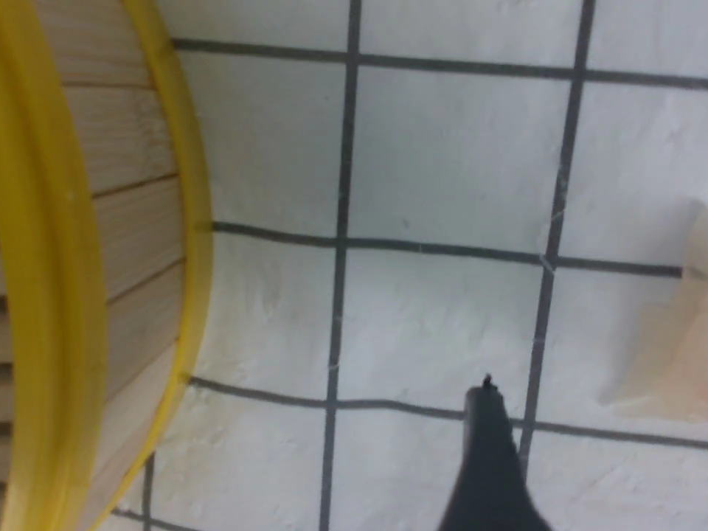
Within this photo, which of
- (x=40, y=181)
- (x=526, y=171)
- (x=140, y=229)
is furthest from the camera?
(x=526, y=171)

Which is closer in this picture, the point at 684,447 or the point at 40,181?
the point at 40,181

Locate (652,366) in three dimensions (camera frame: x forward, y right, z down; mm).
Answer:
(157, 70, 24)

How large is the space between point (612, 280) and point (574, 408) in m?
0.03

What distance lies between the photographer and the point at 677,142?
14.7 cm

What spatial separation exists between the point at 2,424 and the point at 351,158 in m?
0.10

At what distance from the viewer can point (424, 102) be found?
15.2 centimetres

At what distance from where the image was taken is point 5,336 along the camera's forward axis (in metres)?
0.15

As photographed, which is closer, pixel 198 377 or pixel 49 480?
pixel 49 480

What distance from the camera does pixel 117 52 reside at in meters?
0.13

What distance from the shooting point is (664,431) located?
16.0 cm

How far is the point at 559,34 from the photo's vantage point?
145 mm

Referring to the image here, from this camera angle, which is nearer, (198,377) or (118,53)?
(118,53)

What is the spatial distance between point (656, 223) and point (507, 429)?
0.08 meters

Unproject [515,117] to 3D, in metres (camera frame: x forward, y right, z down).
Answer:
(0.150, 0.036, -0.033)

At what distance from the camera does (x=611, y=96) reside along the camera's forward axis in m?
0.15

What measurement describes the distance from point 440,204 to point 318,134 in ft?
0.11

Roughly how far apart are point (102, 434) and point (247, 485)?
65mm

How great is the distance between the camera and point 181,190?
14.7 cm

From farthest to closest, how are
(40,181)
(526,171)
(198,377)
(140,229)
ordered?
(198,377), (526,171), (140,229), (40,181)

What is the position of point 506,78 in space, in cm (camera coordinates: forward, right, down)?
(14.9, 3.4, -4.1)

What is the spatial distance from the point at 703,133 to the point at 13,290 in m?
0.14

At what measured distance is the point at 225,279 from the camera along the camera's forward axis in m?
0.17
